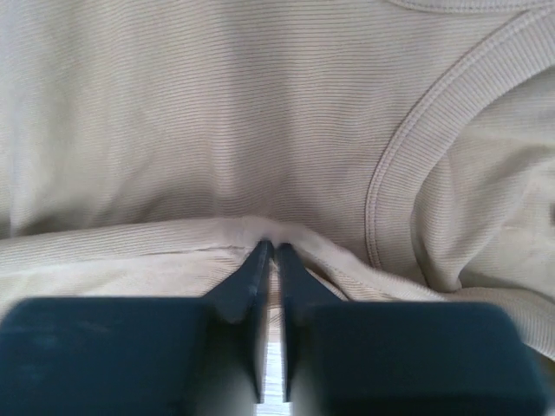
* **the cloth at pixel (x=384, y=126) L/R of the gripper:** right
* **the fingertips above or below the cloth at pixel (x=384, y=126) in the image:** below
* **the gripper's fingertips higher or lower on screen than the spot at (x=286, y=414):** higher
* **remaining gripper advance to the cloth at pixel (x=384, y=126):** 0.051 m
